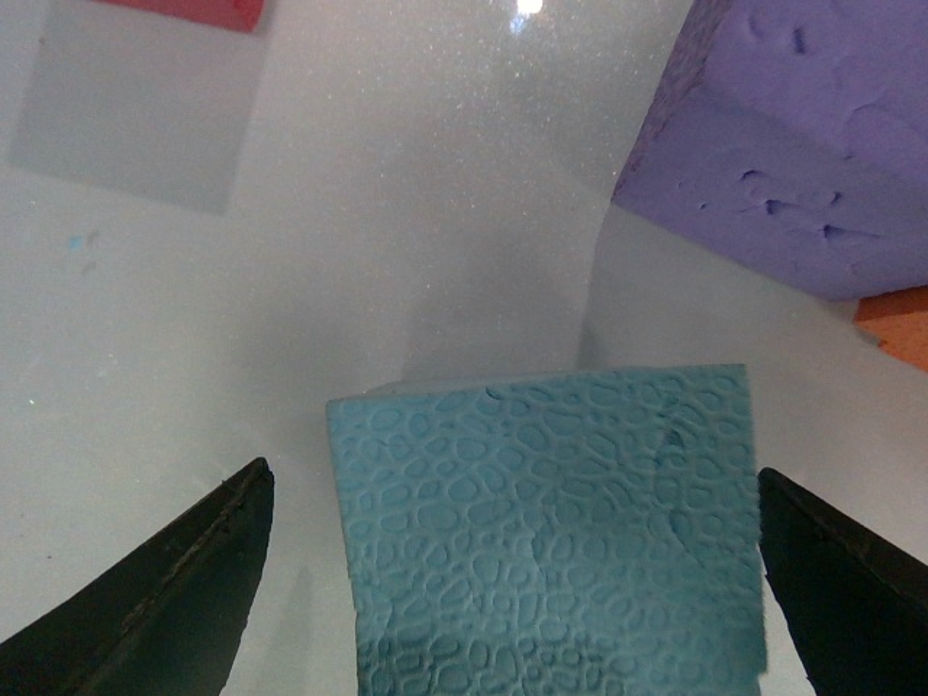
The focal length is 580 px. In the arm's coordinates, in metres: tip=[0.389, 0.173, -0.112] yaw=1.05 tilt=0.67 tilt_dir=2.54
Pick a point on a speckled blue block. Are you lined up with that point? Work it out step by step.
Speckled blue block: at (551, 524)
Spot straight below the gripper: (509, 484)
Gap right in the picture ≈ 0.002 m
Gap up in the picture ≈ -0.004 m
Picture right, in the arm's axes = (cos(yaw), sin(yaw)) = (cos(1.05), sin(1.05)) = (0.498, 0.867)
Picture up, in the arm's axes = (-sin(yaw), cos(yaw)) = (-0.867, 0.498)
Move = gap right × picture right + gap up × picture up = 0.002 × (0.498, 0.867) + (-0.004) × (-0.867, 0.498) = (0.004, 0.000) m
New position = tip + move = (0.389, 0.173) + (0.004, 0.000) = (0.393, 0.173) m
Distance to move = √(0.004² + 0.000²) = 0.004 m
Lined up (within 0.02 m)? 0.004 < 0.02, so yes
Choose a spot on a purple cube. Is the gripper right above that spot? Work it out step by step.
Purple cube: at (790, 131)
Spot straight below the gripper: (509, 484)
Gap right in the picture ≈ 0.033 m
Gap up in the picture ≈ 0.049 m
Picture right, in the arm's axes = (cos(yaw), sin(yaw)) = (cos(1.05), sin(1.05)) = (0.498, 0.867)
Picture up, in the arm's axes = (-sin(yaw), cos(yaw)) = (-0.867, 0.498)
Move = gap right × picture right + gap up × picture up = 0.033 × (0.498, 0.867) + 0.049 × (-0.867, 0.498) = (-0.026, 0.053) m
New position = tip + move = (0.389, 0.173) + (-0.026, 0.053) = (0.363, 0.226) m
Distance to move = √((-0.026)² + 0.053²) = 0.059 m
Lined up (within 0.02 m)? 0.059 ≥ 0.02, so no
